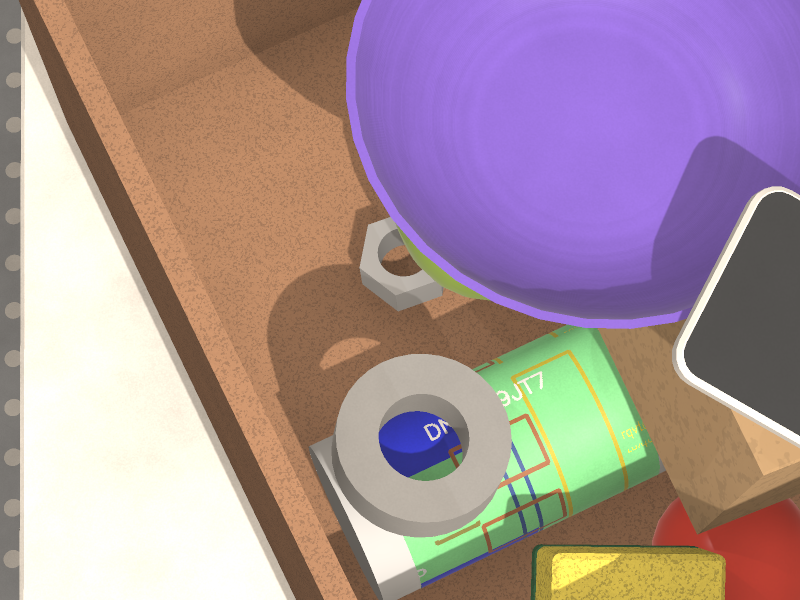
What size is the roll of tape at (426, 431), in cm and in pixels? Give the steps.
Physical span ≈ 6.4 cm
Edge pixels: (379, 526), (460, 364)
Span in pixels = sqrt((460 - 379)^2 + (526 - 364)^2) = 181 px
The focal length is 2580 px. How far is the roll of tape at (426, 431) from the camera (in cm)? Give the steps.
Distance from the camera = focal length * physical span / span in pixels = 2580 * 6.4 / 181 = 91.2 cm
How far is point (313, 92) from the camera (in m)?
1.05
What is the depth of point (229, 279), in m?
1.02
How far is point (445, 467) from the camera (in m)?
0.92
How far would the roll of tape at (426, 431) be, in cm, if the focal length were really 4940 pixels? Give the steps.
Distance from the camera = focal length * physical span / span in pixels = 4940 * 6.4 / 181 = 174.7 cm
